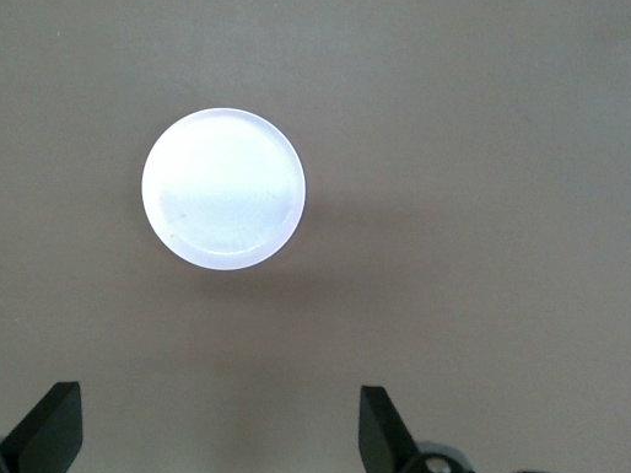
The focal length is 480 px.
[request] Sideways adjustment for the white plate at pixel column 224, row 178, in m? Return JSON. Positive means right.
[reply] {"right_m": -0.022}
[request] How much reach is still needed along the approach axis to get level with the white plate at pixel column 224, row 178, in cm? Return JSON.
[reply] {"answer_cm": 39.2}
